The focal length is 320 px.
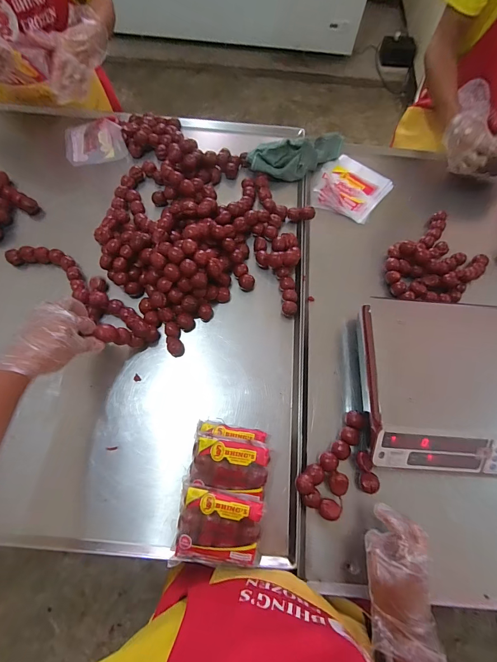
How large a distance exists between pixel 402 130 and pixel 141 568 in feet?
6.029

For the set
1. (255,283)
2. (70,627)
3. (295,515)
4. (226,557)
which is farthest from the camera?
(70,627)

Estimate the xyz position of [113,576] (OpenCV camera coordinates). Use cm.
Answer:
(-51.8, 94.7, 121.4)

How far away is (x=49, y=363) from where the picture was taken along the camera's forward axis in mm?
494

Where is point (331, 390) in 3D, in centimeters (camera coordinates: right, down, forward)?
(29.1, 21.0, 111.3)

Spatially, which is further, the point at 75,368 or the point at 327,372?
the point at 327,372

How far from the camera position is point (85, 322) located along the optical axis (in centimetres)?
57.1

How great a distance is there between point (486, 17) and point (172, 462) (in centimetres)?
128.2

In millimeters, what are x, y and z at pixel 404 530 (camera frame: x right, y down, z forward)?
(256, 328, 519)

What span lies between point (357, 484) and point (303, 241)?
0.554 metres

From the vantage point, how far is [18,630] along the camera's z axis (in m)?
1.103

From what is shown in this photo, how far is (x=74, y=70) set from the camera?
78.6 centimetres

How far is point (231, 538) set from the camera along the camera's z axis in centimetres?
50.9

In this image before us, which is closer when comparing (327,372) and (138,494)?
(138,494)

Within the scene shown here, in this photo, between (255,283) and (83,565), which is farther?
(83,565)

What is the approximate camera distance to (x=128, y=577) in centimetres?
122.7

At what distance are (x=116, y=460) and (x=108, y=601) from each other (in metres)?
0.993

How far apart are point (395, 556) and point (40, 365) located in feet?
2.061

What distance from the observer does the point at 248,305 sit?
74.7 cm

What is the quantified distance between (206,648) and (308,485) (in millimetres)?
318

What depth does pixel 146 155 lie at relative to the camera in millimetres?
884

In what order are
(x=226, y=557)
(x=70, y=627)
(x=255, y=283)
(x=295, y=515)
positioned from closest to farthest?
1. (x=226, y=557)
2. (x=295, y=515)
3. (x=255, y=283)
4. (x=70, y=627)

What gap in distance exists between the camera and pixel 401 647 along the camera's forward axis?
44.2 centimetres
